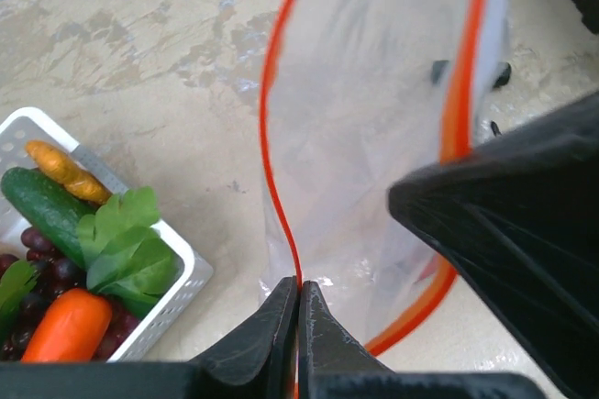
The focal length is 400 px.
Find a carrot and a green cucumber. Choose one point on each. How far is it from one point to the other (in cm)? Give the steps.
Carrot: at (71, 329), depth: about 28.6 cm
Green cucumber: at (49, 207), depth: about 30.5 cm
Gap in the image plane: about 9.4 cm
Depth gap = 30.5 - 28.6 = 1.9 cm
Straight-line distance = sqrt(gap in the image plane^2 + depth gap^2) = sqrt(9.4^2 + 1.9^2) = 9.6 cm
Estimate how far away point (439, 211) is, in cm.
11.5
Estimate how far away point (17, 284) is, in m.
0.270
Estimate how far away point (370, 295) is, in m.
0.361
